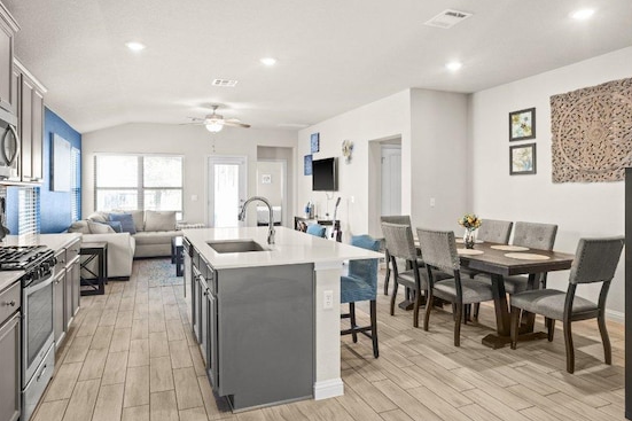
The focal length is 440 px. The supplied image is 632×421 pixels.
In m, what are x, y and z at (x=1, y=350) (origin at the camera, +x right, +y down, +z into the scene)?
(-1.48, 0.66, 2.05)

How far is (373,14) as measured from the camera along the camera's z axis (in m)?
3.42

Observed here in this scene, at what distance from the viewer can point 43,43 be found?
3518mm

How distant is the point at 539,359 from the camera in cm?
344

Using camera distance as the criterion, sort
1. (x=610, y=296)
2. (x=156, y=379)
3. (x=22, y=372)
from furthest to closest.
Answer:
(x=610, y=296), (x=156, y=379), (x=22, y=372)

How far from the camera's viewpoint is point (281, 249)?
3117 millimetres

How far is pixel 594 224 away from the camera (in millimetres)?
4603

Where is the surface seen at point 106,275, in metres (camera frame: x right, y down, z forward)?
(-2.82, 0.87, 5.85)

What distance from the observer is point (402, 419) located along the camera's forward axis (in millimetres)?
2547

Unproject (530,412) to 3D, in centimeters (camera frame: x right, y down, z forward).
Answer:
(126, 119, 264)

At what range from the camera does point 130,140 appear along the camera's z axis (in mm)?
8822

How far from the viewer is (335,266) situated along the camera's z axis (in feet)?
9.20

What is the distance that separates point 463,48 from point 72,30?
3.50 meters

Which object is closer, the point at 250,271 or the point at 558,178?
the point at 250,271

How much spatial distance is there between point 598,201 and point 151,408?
14.8ft

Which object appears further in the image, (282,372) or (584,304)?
(584,304)

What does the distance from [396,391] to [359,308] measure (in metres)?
1.95

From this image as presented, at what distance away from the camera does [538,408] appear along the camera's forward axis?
268cm

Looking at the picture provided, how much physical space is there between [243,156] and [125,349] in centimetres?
646

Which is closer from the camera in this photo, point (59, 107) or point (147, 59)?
point (147, 59)

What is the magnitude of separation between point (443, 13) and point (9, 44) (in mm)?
3082

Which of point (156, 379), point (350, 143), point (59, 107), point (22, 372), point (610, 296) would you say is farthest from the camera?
point (350, 143)

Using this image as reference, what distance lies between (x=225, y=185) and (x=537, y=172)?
20.9 feet
